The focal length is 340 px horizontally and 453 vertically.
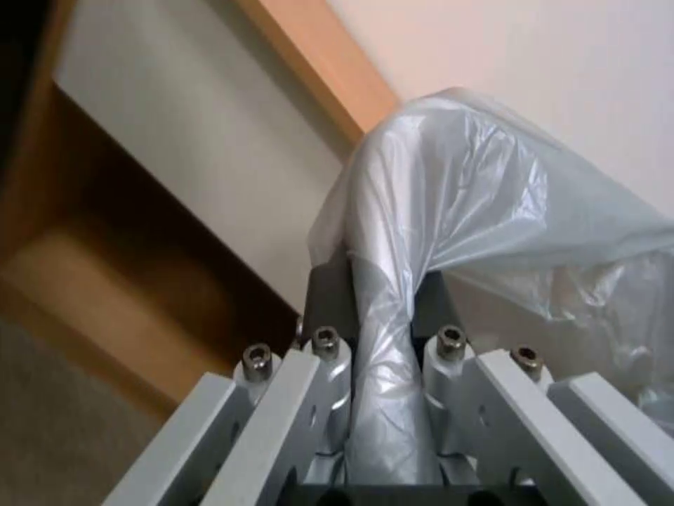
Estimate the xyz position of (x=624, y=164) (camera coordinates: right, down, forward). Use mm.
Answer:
(526, -121, 621)

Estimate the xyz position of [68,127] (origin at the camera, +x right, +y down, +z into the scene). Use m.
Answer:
(-0.273, -0.096, 0.344)

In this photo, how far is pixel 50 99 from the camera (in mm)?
296

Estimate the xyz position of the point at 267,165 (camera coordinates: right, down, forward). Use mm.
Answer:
(-63, -59, 307)

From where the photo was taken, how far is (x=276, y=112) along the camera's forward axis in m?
0.29

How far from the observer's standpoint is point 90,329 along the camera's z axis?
0.43 metres

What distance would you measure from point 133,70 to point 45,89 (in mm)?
83

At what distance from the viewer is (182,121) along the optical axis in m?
0.30

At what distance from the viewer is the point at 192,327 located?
53.0 centimetres

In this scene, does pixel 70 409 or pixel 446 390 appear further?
pixel 70 409

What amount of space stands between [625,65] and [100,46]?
0.73 metres

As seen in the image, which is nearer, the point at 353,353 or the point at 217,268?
the point at 353,353

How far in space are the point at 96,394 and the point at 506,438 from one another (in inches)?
21.01

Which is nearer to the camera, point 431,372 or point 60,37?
point 431,372

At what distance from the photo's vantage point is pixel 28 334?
0.43 metres

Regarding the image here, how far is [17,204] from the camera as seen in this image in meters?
0.35

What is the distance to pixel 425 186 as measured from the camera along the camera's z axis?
12.0cm

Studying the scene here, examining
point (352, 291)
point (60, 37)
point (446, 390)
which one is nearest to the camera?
point (446, 390)

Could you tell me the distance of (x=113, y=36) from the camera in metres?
0.27

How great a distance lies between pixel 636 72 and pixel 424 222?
2.222 ft

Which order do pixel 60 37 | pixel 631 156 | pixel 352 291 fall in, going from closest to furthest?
1. pixel 352 291
2. pixel 60 37
3. pixel 631 156

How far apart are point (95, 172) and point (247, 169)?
1.000 ft

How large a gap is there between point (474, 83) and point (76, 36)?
54.8cm
